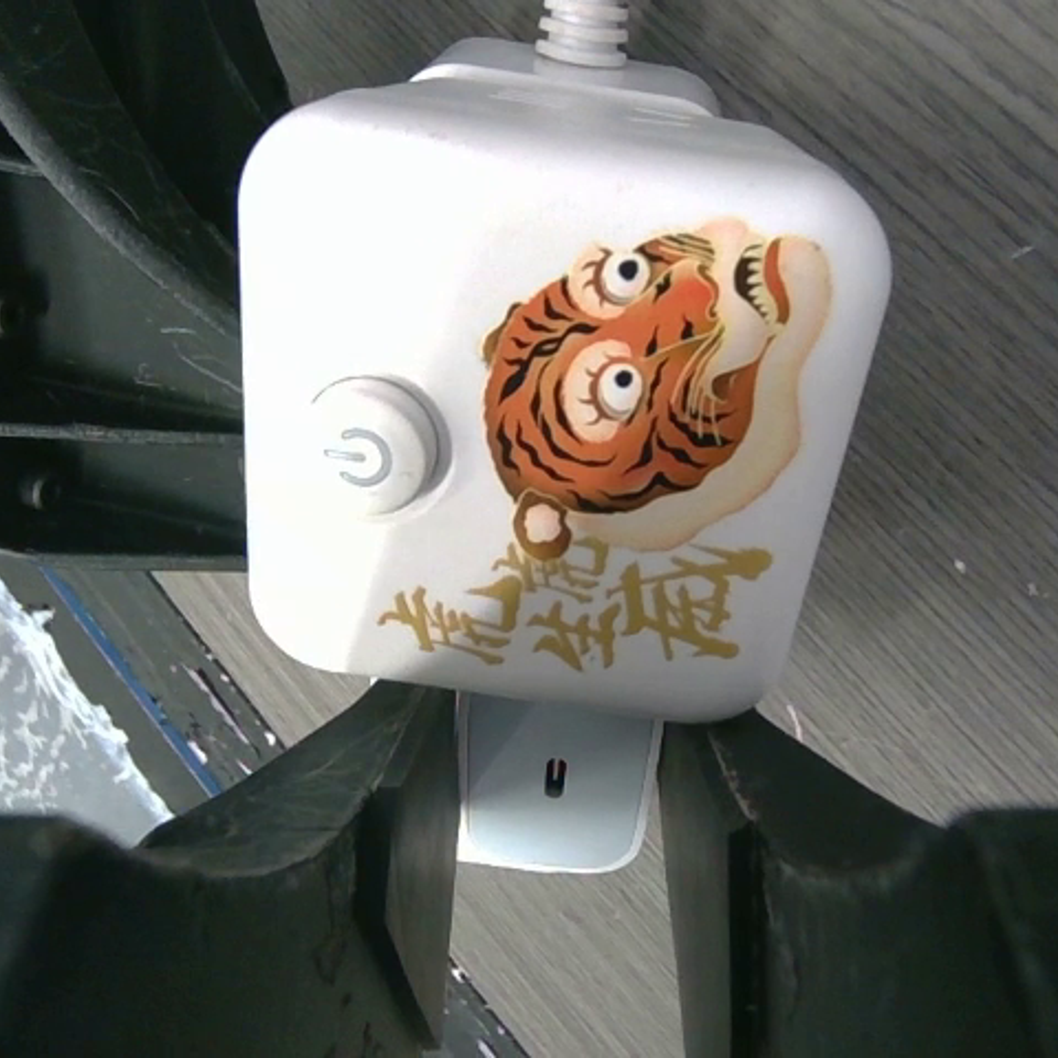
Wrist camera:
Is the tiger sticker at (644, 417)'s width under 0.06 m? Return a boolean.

True

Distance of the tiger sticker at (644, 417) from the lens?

8.4 cm.

